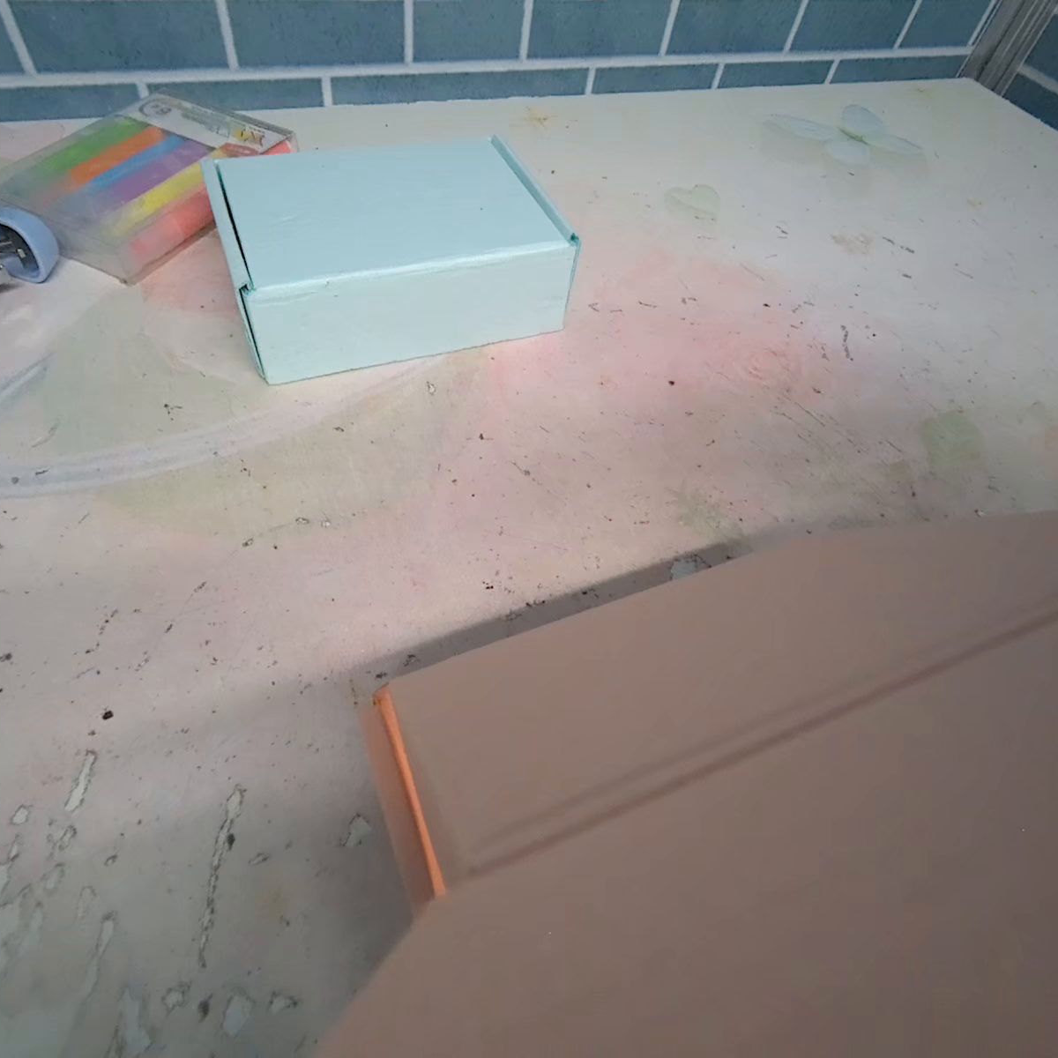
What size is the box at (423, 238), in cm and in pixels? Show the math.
Real size ≈ 15.2 cm
Endpoints: (232, 274), (560, 214)
Size in pixels = sqrt((560 - 232)^2 + (274 - 214)^2) = 333 px
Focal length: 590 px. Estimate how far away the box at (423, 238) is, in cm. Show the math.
Distance from the camera = focal length * real size / size in pixels = 590 * 15.2 / 333 = 26.9 cm
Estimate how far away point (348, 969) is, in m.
0.16
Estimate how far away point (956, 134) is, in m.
0.49
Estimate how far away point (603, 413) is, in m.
0.28
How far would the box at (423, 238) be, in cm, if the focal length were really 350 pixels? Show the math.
Distance from the camera = focal length * real size / size in pixels = 350 * 15.2 / 333 = 16.0 cm
